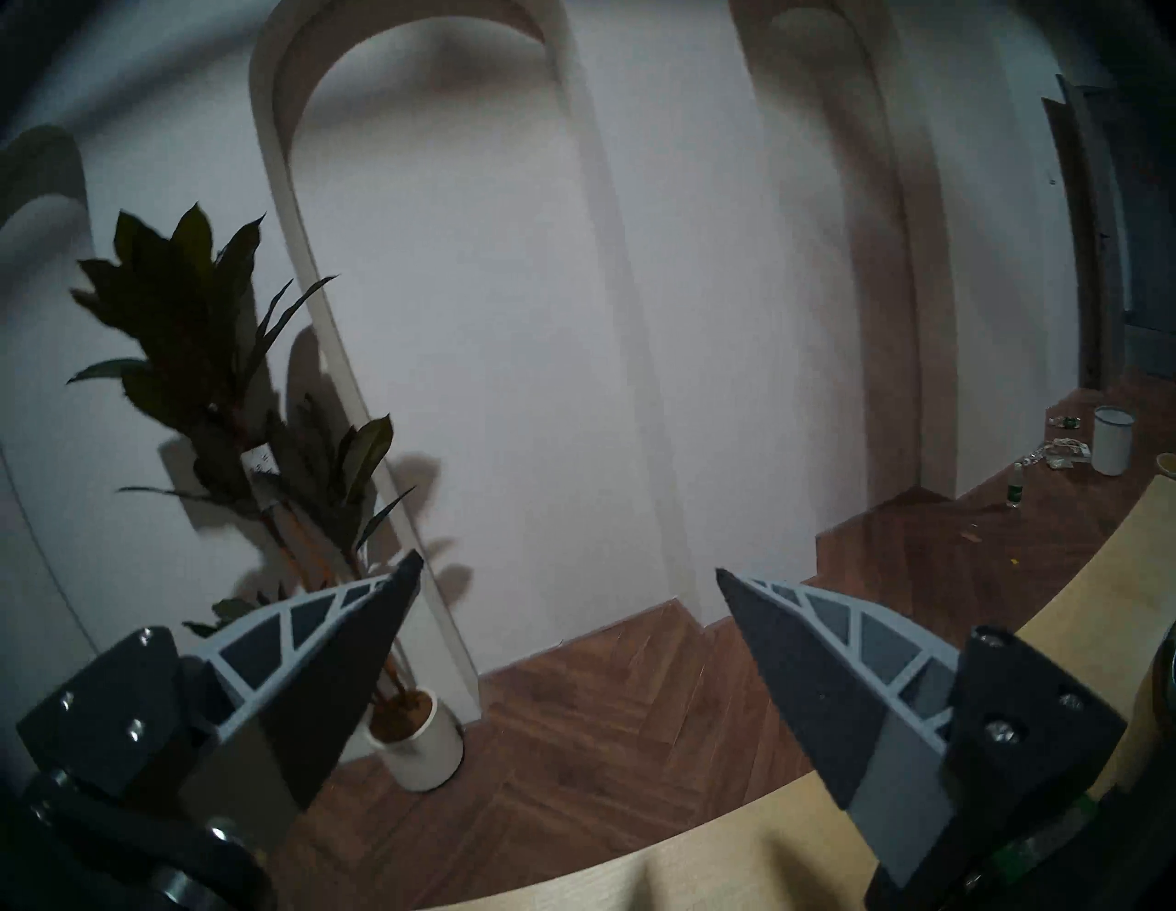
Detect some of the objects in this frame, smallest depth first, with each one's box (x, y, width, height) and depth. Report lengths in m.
1. green potted plant: [68, 205, 394, 585]; 0.679 m
2. white plant pot: [363, 687, 101, 105]; 1.116 m
3. green bottle: [1006, 461, 18, 47]; 1.553 m

